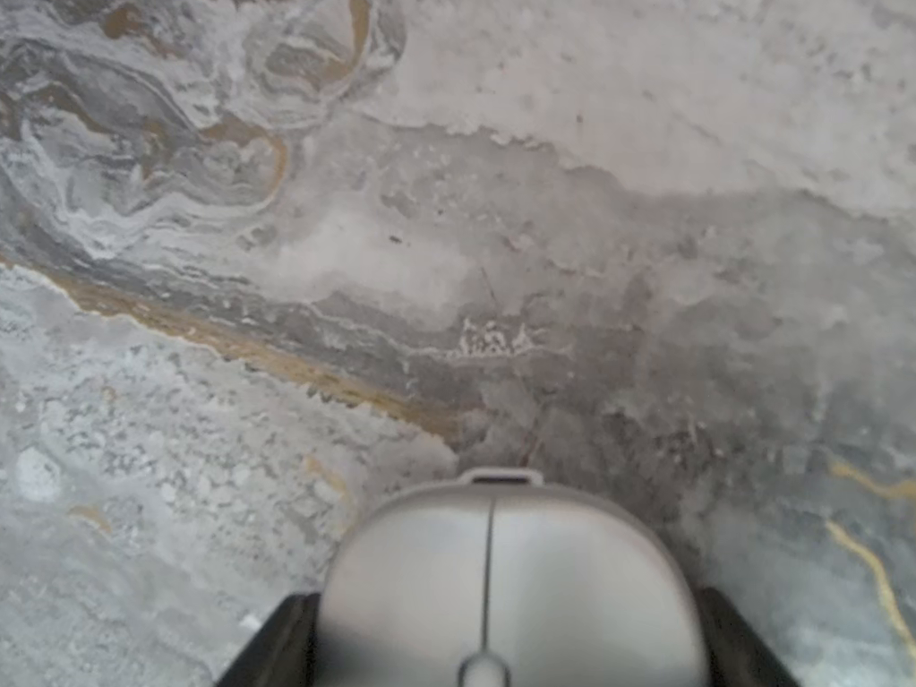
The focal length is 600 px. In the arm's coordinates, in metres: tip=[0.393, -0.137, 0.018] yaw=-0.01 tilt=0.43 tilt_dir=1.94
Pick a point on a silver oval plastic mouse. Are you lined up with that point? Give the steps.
Silver oval plastic mouse: at (509, 630)
Going straight down, the gripper lands at: (503, 611)
Gap right in the picture ~ 0.004 m
Gap up in the picture ~ 0.009 m (measured in the arm's xy plane; from this camera angle, the point appears below the landing spot)
Picture right, in the arm's axes = (cos(yaw), sin(yaw)) = (cos(-0.01), sin(-0.01)) = (1.000, -0.010)
Picture up, in the arm's axes = (-sin(yaw), cos(yaw)) = (0.010, 1.000)
Move = gap right * picture right + gap up * picture up = 0.004 * (1.000, -0.010) + 0.009 * (0.010, 1.000) = (0.004, 0.009) m
Goal = tip + move = (0.393, -0.137) + (0.004, 0.009) = (0.397, -0.128) m
Length of the move = sqrt(0.004**2 + 0.009**2) = 0.010 m
Lined up (within 0.02 m)? 0.010 < 0.02, so yes
